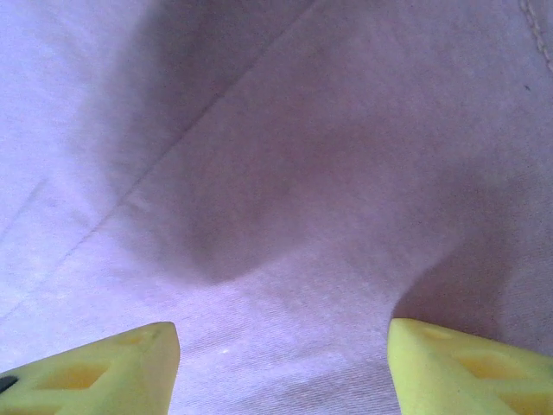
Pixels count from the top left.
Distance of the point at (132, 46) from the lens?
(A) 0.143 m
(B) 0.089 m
B
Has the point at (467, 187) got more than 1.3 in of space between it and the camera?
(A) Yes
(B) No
A
